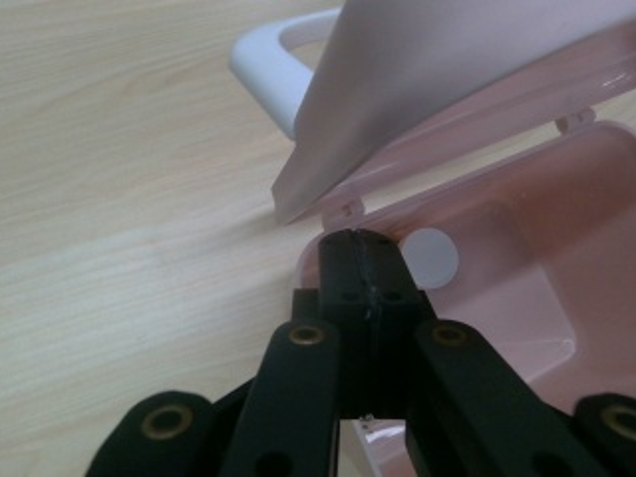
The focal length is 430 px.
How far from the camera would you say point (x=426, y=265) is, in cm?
28.2 centimetres from the camera.
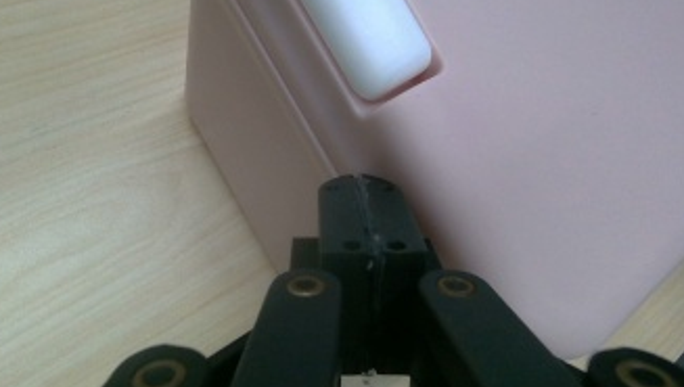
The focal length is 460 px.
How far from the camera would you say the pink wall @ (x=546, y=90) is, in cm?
10.3 centimetres from the camera.
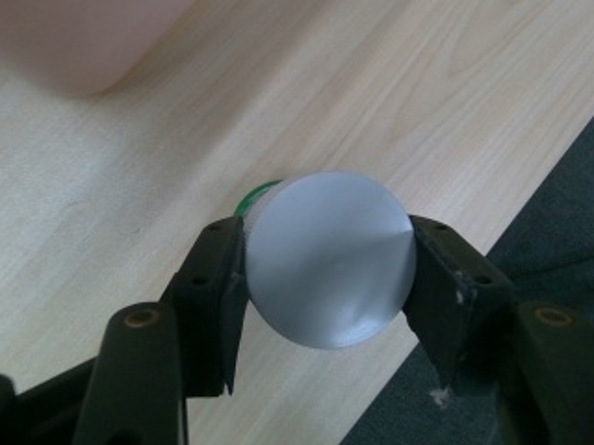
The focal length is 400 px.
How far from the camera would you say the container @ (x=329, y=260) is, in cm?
8.6 centimetres from the camera.
